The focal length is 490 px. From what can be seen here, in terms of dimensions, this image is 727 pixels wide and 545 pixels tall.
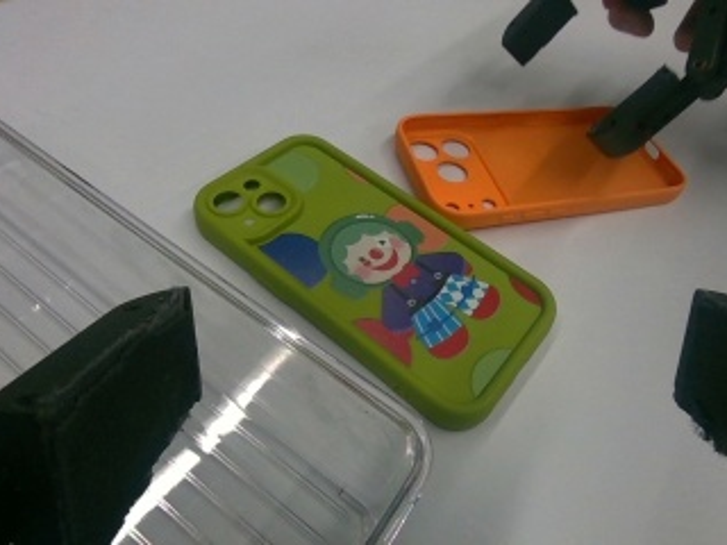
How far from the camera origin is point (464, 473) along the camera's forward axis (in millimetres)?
167

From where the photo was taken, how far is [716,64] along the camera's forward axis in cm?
18.4

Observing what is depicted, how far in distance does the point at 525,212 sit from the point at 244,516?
6.95 inches

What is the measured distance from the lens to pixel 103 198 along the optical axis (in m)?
0.229

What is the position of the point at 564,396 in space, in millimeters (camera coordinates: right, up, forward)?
(78, -48, 187)

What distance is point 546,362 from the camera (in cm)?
19.6

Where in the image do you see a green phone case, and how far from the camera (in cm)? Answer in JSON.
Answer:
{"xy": [378, 266], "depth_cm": 20.3}

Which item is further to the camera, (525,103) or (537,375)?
(525,103)

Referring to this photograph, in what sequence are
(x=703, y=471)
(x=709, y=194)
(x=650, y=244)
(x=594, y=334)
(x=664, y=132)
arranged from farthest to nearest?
(x=664, y=132), (x=709, y=194), (x=650, y=244), (x=594, y=334), (x=703, y=471)

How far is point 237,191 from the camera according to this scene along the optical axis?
22.1 cm

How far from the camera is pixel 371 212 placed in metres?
0.221

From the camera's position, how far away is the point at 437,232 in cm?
21.7

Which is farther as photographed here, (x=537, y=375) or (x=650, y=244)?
(x=650, y=244)

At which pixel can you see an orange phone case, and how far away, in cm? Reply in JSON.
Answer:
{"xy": [541, 164], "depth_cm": 26.7}

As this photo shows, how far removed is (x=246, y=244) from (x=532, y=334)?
12.0cm

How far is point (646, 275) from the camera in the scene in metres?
0.230

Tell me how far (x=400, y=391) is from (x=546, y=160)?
0.546 feet

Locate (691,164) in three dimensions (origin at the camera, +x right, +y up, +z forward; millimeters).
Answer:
(200, 66, 287)

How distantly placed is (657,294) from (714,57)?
4.03 inches

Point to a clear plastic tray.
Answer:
(37, 273)
